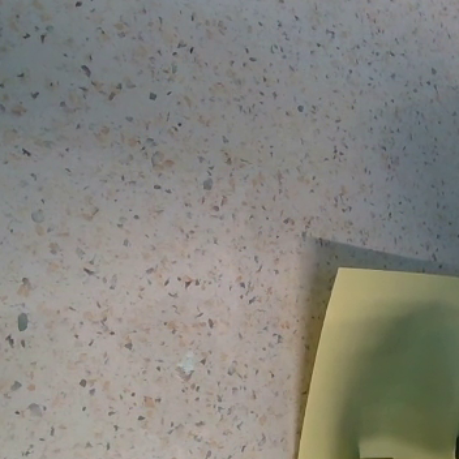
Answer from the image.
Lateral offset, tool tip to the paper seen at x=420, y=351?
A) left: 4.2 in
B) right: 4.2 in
B

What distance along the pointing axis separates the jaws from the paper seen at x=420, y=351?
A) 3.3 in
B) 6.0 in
B

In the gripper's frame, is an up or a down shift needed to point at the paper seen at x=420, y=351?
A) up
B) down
B

